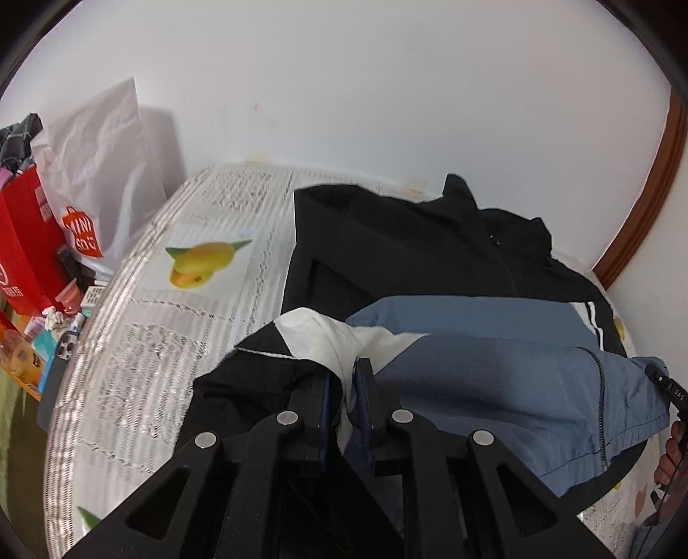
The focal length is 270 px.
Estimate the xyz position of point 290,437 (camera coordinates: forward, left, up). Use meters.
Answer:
(0.072, 0.016, -0.043)

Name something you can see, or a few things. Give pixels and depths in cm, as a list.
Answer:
- table (142, 327): 15.6 cm

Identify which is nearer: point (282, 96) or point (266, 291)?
point (266, 291)

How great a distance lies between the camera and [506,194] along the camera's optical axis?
375 millimetres

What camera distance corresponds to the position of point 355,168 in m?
0.364

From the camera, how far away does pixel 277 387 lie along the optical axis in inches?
4.85

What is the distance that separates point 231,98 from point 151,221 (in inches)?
8.19

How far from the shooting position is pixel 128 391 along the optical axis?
125 mm

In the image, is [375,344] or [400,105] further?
[400,105]

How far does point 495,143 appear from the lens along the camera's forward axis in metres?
0.310

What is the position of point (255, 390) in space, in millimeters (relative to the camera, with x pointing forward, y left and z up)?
(123, 43, -46)

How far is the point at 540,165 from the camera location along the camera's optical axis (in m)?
0.321

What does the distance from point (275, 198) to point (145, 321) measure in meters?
0.201

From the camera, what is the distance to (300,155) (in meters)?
0.347

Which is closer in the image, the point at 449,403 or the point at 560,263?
the point at 449,403

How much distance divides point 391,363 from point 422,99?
35.0cm

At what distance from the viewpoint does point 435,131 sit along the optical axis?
1.020ft

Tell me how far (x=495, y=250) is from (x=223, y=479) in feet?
1.262
